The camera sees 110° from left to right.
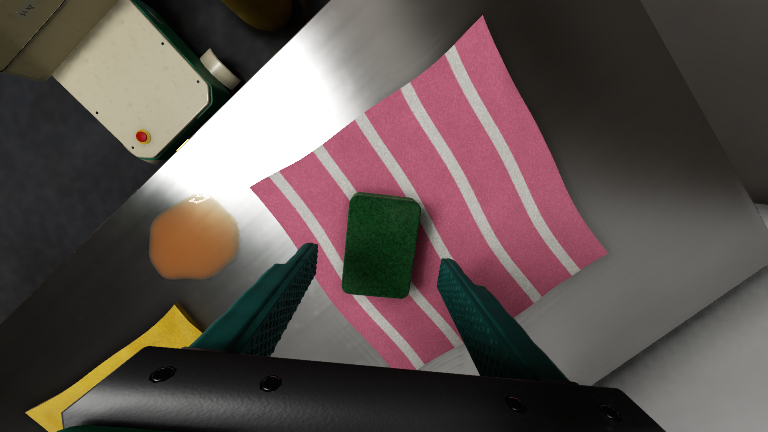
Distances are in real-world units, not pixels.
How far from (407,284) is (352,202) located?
0.09 metres

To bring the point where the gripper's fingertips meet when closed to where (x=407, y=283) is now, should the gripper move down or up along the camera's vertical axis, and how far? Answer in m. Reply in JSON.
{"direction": "down", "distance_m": 0.026}

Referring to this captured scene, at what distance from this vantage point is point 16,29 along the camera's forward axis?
69.8 cm

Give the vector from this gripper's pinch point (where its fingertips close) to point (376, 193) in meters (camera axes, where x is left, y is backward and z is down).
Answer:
(0.003, -0.064, -0.060)

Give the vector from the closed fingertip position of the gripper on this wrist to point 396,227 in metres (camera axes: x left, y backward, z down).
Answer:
(-0.015, -0.038, -0.028)

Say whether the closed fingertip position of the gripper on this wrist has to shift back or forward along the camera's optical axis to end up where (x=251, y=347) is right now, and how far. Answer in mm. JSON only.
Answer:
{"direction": "back", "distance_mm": 111}

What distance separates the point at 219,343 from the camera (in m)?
0.09

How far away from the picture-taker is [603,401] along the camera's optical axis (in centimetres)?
7.0

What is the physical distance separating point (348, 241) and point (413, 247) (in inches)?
2.35

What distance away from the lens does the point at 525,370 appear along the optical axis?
0.308ft

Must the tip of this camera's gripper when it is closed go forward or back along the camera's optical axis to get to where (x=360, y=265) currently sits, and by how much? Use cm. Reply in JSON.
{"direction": "forward", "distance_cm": 4.4}

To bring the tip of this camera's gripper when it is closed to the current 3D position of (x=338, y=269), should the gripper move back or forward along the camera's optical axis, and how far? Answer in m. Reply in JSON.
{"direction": "forward", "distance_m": 0.078}

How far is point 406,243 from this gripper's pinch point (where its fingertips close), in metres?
0.05

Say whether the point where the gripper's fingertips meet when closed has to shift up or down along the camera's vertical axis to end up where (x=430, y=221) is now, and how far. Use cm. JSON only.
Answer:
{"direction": "up", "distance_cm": 3.2}

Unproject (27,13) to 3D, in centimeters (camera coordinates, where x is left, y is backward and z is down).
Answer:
(91.2, -68.8, -51.8)

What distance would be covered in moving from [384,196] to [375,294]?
0.09 m

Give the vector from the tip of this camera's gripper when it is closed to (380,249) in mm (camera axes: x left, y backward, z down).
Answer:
(-1, -42, -7)

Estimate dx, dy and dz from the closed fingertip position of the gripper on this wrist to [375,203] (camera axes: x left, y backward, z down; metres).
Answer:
(0.003, -0.033, -0.049)

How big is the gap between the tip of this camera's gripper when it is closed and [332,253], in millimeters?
89

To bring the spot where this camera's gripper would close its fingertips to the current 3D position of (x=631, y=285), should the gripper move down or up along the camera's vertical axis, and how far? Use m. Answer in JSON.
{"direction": "down", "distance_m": 0.039}
